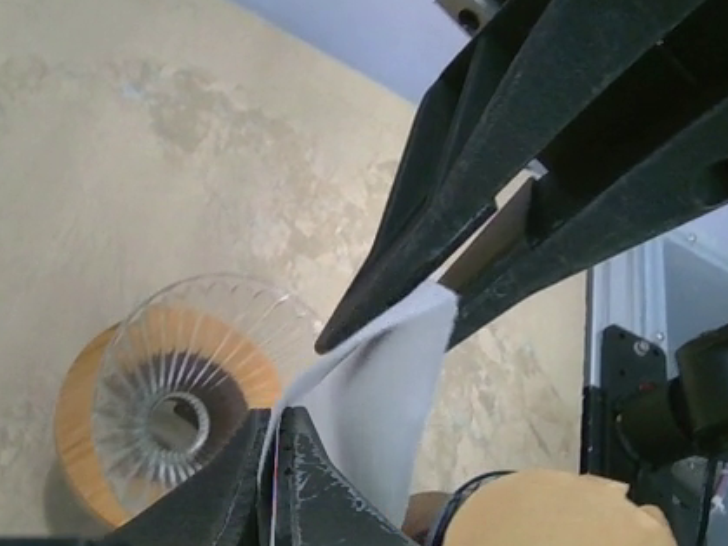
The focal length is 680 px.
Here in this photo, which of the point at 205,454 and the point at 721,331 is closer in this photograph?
the point at 205,454

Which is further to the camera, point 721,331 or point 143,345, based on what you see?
point 721,331

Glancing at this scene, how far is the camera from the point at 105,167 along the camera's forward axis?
48.0 cm

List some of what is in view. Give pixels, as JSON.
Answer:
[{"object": "clear ribbed dripper", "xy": [167, 407]}]

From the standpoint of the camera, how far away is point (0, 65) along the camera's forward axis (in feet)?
1.57

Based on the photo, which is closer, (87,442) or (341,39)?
(87,442)

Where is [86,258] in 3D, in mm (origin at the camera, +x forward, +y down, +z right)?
(441, -10, -186)

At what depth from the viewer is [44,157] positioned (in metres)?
0.46

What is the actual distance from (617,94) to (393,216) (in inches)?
2.15

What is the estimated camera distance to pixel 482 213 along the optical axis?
0.13 metres

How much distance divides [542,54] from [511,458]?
46.2cm

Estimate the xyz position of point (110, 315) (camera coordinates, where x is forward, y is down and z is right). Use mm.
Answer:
(430, 28, -166)

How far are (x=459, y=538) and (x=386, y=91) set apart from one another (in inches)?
20.30

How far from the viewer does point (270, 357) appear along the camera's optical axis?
287mm

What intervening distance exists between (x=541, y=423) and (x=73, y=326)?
14.68 inches

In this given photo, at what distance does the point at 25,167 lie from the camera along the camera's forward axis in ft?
1.48

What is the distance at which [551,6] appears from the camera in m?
0.11

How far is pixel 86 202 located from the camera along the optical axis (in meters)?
0.46
